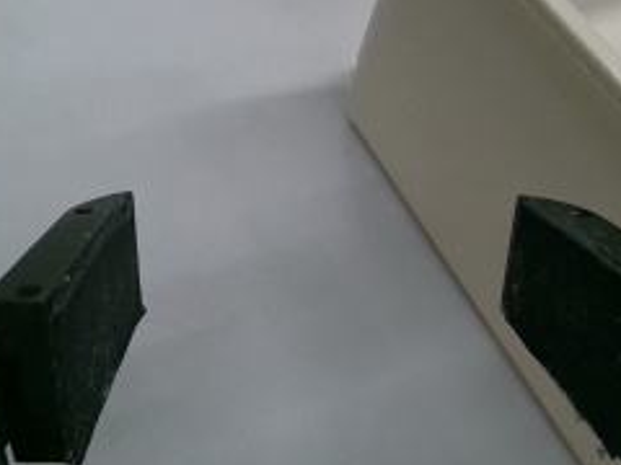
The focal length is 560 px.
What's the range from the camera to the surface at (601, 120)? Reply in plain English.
The depth is 4.6 inches.
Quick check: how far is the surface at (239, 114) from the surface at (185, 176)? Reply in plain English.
They're about 1.2 inches apart.
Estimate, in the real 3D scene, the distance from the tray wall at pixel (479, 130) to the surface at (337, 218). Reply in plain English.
About 2.0 inches, straight-line.
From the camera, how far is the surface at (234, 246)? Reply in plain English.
Estimated at 6.4 inches.
